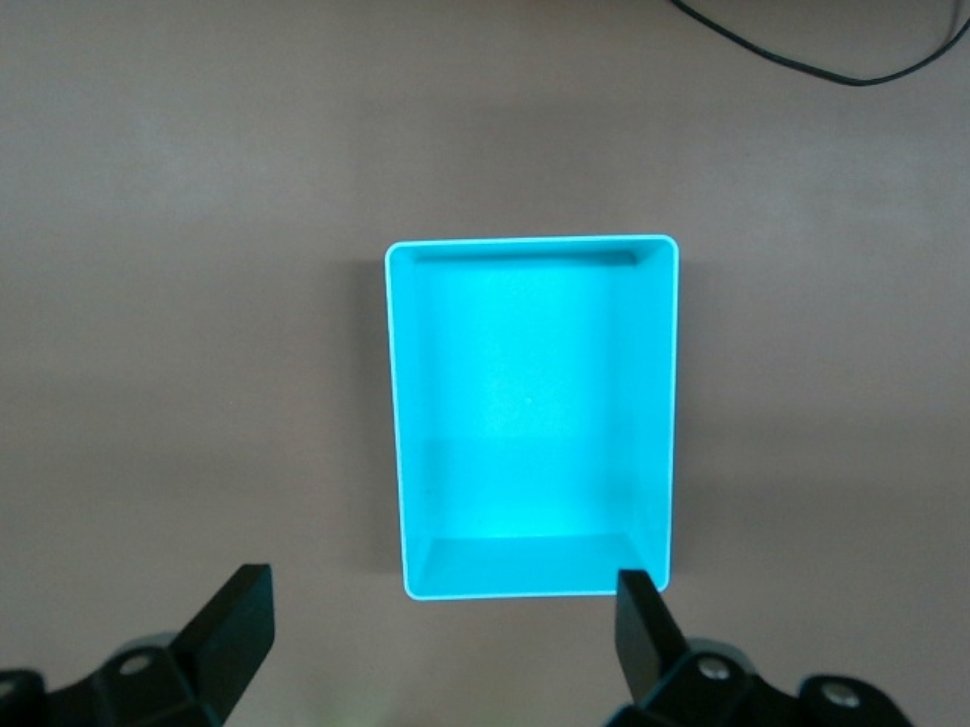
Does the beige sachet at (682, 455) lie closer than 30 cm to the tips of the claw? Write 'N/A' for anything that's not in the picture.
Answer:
N/A
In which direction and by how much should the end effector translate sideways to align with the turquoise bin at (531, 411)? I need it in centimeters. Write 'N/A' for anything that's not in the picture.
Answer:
right by 5.9 cm
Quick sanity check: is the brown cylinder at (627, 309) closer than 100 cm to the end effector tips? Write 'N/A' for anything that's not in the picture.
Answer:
N/A
